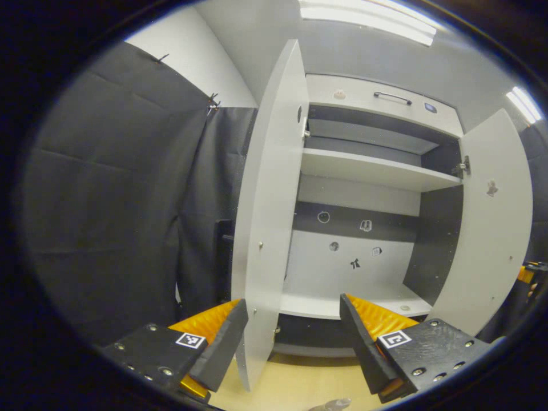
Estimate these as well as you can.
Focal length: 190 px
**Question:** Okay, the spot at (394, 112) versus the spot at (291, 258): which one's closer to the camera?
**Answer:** spot at (394, 112)

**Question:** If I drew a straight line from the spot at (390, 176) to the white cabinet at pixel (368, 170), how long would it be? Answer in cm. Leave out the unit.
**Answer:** 8

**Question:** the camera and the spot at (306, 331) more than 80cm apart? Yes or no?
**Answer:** no

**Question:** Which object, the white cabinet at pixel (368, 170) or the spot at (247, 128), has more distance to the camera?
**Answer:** spot at (247, 128)

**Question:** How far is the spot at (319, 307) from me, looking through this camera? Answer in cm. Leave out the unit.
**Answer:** 42

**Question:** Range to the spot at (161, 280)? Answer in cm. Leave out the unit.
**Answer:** 79

